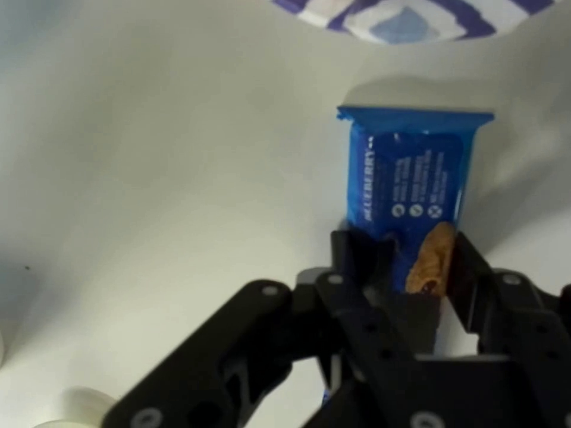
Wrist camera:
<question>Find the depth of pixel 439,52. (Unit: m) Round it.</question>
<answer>About 0.14 meters.</answer>
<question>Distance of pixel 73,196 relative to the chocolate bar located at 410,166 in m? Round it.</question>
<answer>About 0.12 meters.</answer>
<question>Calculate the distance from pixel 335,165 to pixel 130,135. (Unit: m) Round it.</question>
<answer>About 0.07 meters.</answer>
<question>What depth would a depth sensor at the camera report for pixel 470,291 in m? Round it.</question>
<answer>About 0.13 meters.</answer>
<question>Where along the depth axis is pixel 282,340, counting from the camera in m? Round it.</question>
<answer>About 0.12 meters.</answer>
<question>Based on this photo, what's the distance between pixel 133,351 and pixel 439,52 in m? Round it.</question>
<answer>About 0.17 meters.</answer>
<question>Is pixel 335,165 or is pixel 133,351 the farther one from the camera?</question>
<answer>Pixel 133,351.</answer>
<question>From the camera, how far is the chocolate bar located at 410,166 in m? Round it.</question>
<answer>About 0.14 meters.</answer>
